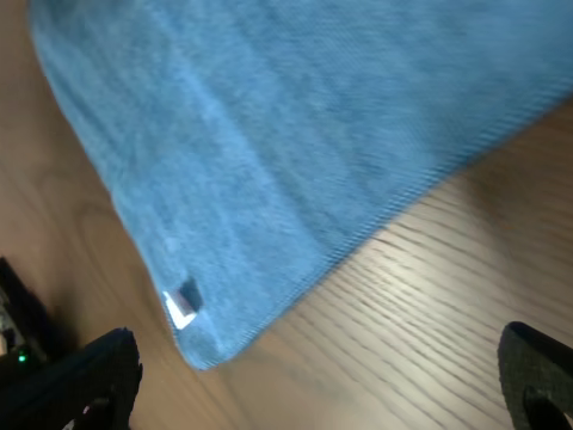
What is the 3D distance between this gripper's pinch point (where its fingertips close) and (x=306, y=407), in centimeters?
12.1

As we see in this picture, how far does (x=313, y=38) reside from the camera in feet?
0.484

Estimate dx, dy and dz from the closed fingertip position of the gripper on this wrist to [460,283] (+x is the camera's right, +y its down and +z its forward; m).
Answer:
(0.056, -0.010, 0.039)

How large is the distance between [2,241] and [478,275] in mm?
606

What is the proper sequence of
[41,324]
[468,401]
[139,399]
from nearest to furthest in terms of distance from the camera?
[468,401] → [139,399] → [41,324]

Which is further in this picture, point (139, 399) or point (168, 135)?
point (139, 399)

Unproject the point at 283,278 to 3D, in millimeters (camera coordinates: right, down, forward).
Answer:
(-1, 31, 188)

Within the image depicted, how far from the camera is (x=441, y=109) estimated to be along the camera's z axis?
4.80 inches

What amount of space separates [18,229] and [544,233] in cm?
54.3

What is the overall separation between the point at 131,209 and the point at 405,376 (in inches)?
8.30

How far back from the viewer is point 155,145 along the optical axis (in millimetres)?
240

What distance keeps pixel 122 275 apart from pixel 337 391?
8.08 inches

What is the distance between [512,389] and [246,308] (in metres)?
0.146

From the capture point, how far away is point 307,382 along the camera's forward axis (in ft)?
0.636

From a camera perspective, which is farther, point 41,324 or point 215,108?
point 41,324

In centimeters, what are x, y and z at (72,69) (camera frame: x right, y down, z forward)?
(-14.9, -10.1, 27.7)

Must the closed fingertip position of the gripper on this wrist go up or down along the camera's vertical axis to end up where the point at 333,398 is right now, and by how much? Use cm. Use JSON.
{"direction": "down", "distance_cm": 5.3}

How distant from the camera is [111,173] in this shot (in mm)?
287

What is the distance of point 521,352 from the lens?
0.268ft

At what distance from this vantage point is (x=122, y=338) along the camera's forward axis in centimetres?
9.2

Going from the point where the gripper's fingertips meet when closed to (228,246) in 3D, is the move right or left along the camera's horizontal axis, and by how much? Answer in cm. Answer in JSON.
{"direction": "left", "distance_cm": 3.7}

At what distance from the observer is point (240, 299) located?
21.3 centimetres

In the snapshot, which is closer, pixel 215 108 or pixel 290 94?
pixel 290 94

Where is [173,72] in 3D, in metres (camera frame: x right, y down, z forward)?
(-0.060, -0.077, 0.211)

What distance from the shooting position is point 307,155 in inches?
6.49

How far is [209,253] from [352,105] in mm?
123

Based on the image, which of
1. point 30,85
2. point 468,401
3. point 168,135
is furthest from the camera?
point 30,85
